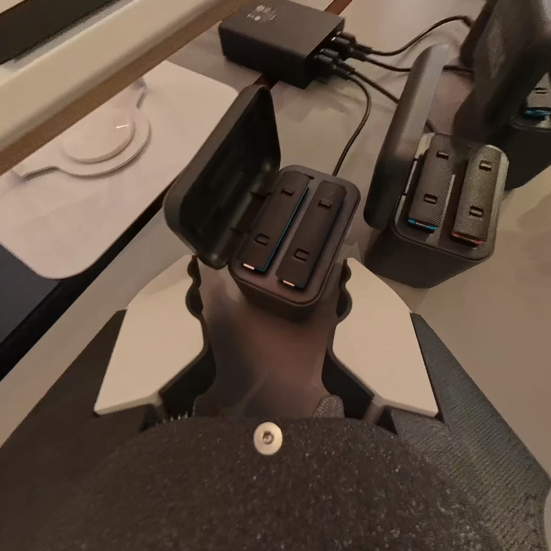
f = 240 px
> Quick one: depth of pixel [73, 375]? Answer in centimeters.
Maybe 6 cm.
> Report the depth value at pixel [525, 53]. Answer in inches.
It's about 4 in away.
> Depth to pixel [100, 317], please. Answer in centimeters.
I'd say 16 cm.
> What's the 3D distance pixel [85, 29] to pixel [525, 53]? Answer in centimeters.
Somewhere around 18 cm.
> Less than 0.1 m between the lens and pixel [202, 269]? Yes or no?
No
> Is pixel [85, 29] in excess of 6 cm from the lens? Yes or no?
Yes
